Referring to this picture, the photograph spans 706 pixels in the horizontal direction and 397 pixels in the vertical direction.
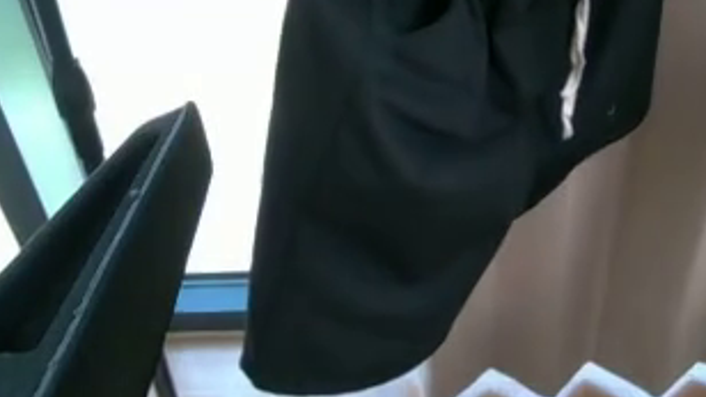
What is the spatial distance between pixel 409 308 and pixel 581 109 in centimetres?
25.9

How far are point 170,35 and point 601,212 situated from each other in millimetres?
702

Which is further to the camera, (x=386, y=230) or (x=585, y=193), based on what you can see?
(x=585, y=193)

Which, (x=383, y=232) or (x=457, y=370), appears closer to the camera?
(x=383, y=232)

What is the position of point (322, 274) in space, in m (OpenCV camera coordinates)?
(-0.022, 0.057, 0.589)

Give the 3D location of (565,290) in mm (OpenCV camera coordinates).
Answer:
(332, 142, 1148)

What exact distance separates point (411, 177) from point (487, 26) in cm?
12.9

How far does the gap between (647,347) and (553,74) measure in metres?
0.836

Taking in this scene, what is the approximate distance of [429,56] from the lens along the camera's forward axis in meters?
0.492

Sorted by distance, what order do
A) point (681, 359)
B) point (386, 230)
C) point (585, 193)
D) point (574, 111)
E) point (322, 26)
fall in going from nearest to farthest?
point (322, 26), point (386, 230), point (574, 111), point (585, 193), point (681, 359)

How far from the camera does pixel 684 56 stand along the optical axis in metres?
0.900

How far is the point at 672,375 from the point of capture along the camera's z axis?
1306 millimetres

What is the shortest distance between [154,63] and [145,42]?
37 millimetres

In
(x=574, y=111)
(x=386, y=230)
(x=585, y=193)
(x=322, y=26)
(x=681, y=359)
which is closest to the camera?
(x=322, y=26)

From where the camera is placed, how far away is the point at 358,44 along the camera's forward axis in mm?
451

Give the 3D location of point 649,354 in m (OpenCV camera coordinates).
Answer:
(0.521, 0.273, 1.280)

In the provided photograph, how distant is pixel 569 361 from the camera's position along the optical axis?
1.307m

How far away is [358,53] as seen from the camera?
0.451 metres

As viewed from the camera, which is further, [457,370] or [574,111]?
[457,370]

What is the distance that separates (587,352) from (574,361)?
4.2 centimetres

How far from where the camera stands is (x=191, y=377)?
1.502 m

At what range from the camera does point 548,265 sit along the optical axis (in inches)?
44.14

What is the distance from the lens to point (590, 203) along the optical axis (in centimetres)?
105.4
